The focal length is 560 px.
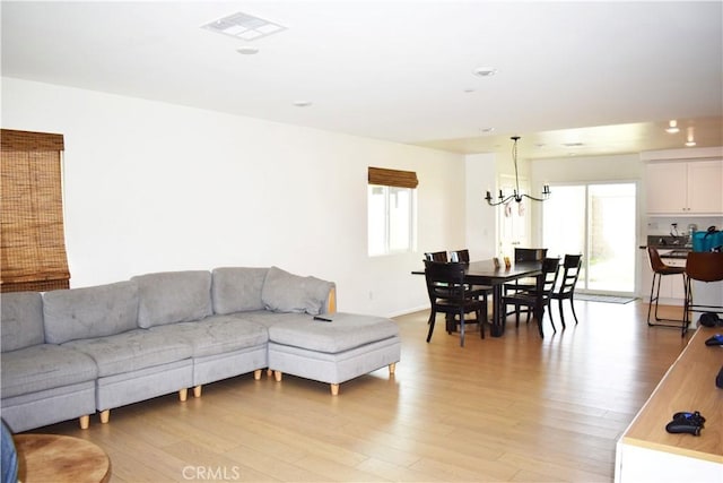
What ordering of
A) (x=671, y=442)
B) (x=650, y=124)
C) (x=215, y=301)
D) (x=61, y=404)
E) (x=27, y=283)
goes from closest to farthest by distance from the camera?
(x=671, y=442), (x=61, y=404), (x=27, y=283), (x=215, y=301), (x=650, y=124)

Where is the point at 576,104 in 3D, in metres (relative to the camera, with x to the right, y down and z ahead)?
(2.01, -1.27, 5.23)

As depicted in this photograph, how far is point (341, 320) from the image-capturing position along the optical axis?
502 cm

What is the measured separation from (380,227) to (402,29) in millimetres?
5058

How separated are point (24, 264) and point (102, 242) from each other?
612 mm

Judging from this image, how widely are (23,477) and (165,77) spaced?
3054 mm

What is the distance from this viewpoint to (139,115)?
16.5 feet

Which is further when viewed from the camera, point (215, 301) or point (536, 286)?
point (536, 286)

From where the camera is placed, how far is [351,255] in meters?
7.41

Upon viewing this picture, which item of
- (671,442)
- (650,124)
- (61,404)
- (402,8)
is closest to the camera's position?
(671,442)

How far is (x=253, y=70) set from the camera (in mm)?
4070

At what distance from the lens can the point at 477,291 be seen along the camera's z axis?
7164 mm

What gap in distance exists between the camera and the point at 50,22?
308 cm

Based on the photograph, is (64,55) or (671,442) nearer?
(671,442)

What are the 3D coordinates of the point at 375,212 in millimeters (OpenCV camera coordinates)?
(203, -422, 8047)

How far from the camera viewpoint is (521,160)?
1084 centimetres

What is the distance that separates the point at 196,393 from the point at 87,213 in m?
1.75

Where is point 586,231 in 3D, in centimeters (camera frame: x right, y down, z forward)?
(428, -19, 1065)

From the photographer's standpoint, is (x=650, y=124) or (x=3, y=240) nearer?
(x=3, y=240)

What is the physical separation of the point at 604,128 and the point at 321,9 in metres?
5.36

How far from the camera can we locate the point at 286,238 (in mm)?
6422

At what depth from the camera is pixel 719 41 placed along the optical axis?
11.0 feet

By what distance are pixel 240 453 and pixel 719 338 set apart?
299cm
